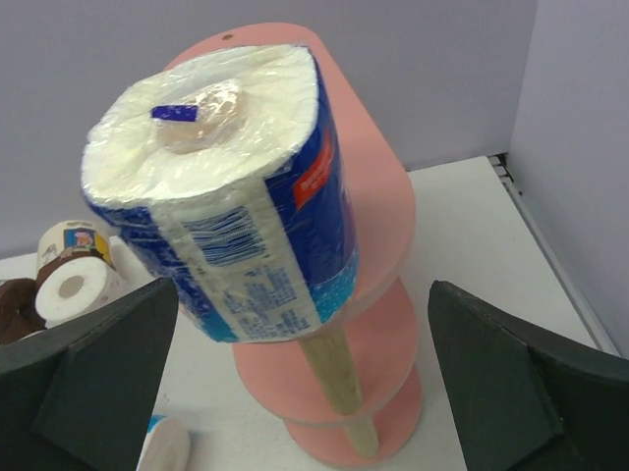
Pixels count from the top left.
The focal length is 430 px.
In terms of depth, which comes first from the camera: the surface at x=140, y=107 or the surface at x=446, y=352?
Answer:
the surface at x=446, y=352
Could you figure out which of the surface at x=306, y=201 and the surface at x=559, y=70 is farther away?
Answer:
the surface at x=559, y=70
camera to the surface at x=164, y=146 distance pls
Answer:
155 millimetres
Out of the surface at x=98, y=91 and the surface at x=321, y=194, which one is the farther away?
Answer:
the surface at x=98, y=91
